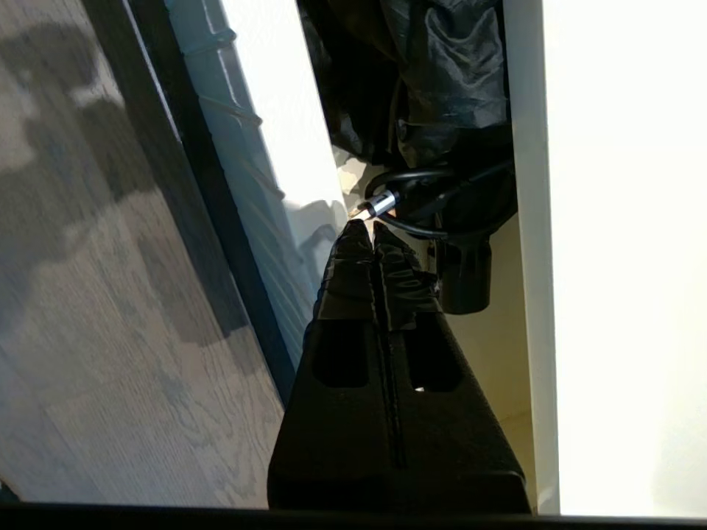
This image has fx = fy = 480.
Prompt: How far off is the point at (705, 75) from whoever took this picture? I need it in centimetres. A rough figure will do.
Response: 19 centimetres

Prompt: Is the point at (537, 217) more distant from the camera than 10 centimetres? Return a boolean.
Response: true

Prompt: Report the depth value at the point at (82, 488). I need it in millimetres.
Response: 609 millimetres

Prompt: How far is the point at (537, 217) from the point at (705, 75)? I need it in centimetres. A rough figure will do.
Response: 8 centimetres

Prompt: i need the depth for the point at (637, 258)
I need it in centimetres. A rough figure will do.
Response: 22 centimetres

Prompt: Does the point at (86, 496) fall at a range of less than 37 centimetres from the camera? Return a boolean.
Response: false

